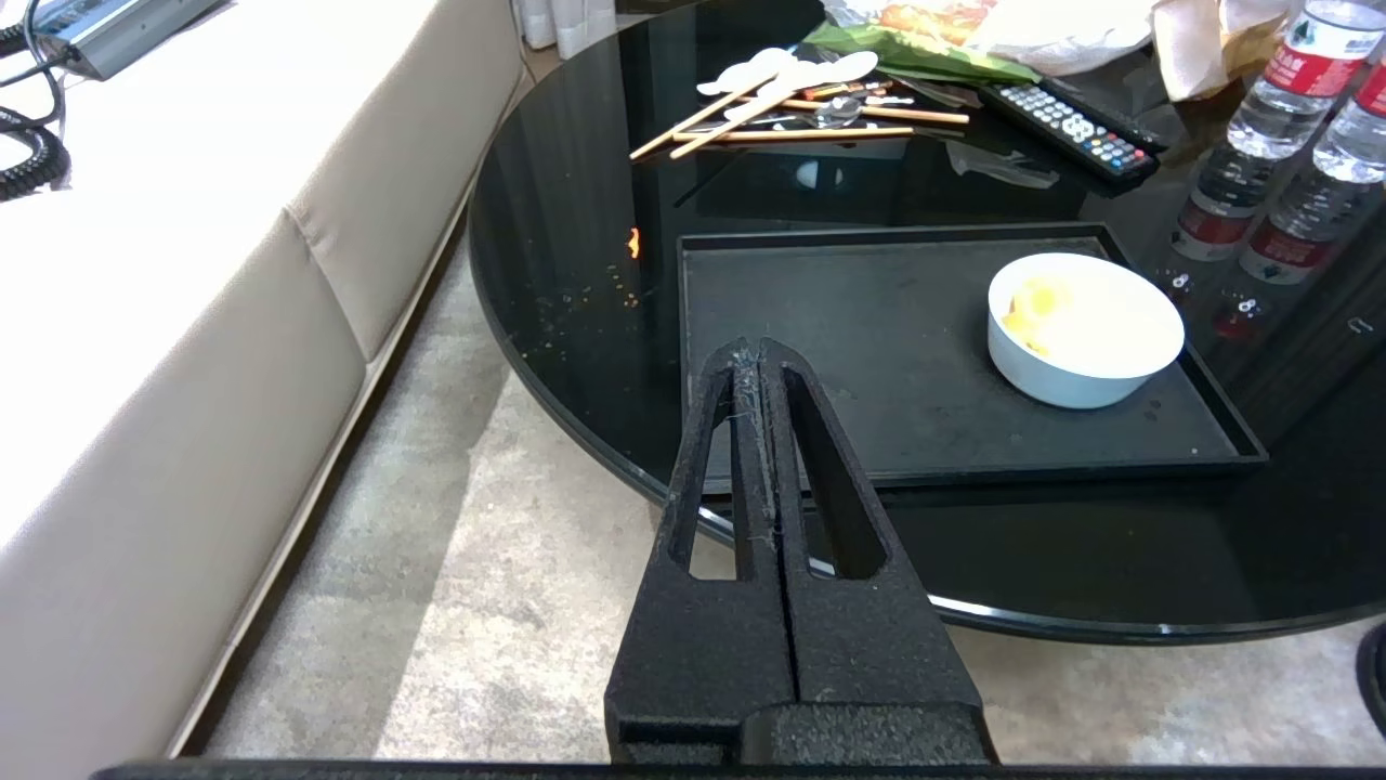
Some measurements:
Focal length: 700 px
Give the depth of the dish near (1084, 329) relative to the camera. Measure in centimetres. 51.2 centimetres
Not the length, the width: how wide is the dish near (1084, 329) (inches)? 4.9 inches
